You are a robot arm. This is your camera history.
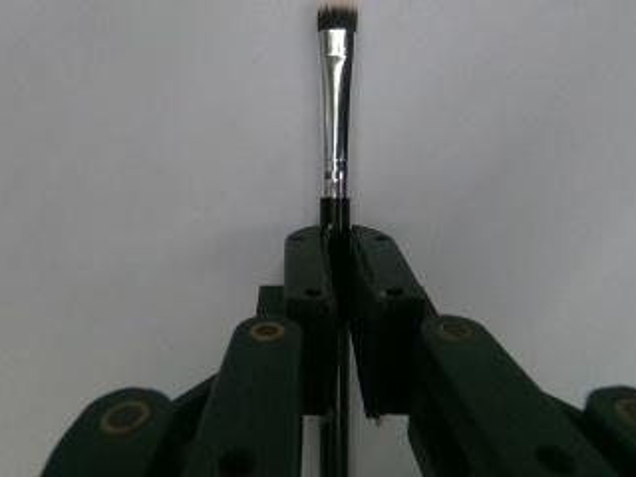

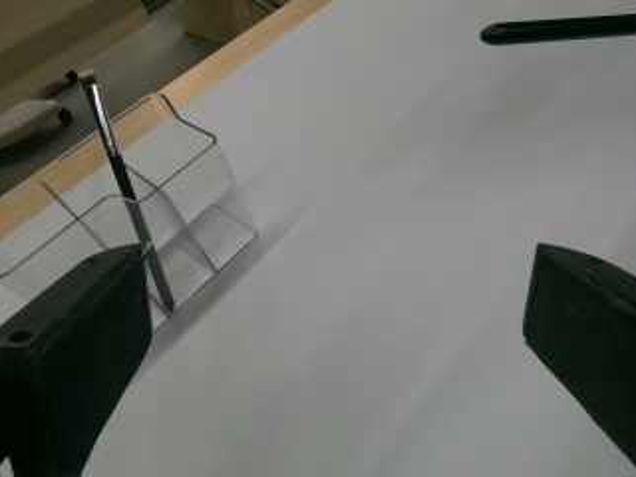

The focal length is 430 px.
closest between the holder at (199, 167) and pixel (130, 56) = the holder at (199, 167)
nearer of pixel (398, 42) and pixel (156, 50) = pixel (398, 42)
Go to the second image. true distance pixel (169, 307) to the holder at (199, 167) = 3.6 inches
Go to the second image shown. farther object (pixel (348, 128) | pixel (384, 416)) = pixel (348, 128)
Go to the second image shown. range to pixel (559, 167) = 11.4 inches
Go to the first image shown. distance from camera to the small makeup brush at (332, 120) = 4.2 inches
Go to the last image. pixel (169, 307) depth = 10.5 inches
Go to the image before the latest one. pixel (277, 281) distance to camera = 4.3 inches
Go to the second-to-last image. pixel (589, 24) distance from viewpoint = 4.4 inches
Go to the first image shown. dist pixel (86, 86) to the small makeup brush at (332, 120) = 2.5 inches
